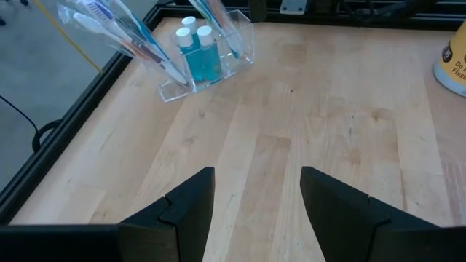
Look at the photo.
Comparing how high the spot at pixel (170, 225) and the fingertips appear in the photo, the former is lower.
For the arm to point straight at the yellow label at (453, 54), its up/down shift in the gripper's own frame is 4.8 centimeters up.
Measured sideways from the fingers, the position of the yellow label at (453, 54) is 30.0 centimeters to the right.
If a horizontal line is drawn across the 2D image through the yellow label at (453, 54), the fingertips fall below it.
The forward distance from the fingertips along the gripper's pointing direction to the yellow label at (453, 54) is 25.5 centimeters.
